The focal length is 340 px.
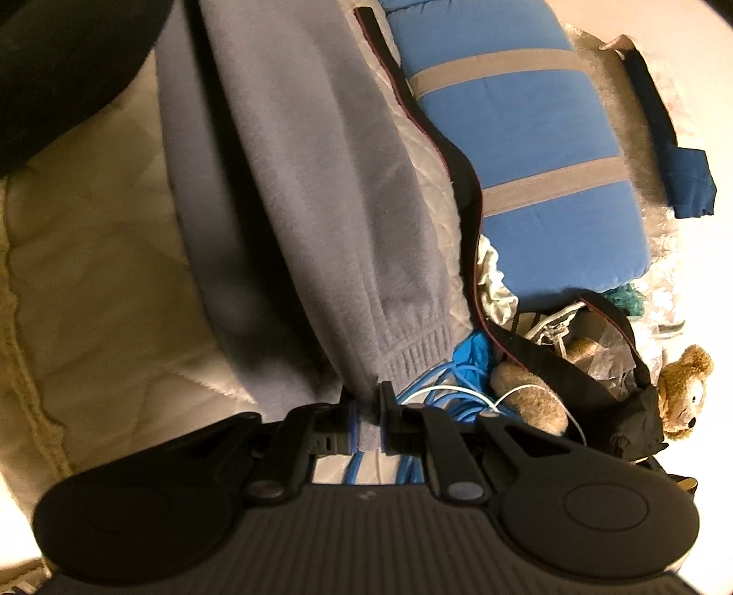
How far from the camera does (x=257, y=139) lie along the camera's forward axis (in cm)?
12.3

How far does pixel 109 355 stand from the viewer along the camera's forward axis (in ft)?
0.346

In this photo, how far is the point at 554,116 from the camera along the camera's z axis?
0.402 m

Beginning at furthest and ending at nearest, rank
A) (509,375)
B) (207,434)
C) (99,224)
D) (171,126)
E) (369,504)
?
(509,375) → (171,126) → (99,224) → (207,434) → (369,504)

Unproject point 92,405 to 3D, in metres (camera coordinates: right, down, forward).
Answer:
(-0.106, 0.037, 0.097)

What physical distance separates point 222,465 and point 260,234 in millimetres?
118

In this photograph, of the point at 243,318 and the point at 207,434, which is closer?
the point at 207,434

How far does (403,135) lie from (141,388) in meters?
0.385

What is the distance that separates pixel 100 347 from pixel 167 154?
0.090m

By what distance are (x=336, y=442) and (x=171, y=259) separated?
0.104 meters

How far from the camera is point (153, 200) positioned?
0.399ft

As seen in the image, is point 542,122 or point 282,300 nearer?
point 282,300

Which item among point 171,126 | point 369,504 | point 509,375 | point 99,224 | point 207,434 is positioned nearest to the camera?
point 369,504

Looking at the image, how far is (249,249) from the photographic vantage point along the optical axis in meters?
0.152

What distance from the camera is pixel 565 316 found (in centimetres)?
43.7

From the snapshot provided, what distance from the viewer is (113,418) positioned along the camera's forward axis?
103 millimetres

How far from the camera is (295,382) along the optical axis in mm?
163

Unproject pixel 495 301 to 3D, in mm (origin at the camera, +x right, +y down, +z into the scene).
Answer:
(185, -12, 453)

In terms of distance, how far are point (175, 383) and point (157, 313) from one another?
0.101 ft

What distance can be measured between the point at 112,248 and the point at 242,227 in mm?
60

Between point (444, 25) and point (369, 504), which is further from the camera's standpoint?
point (444, 25)

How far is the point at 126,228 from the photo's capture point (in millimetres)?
112

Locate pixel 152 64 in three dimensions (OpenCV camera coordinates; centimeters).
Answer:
(-10.8, -12.5, 11.3)
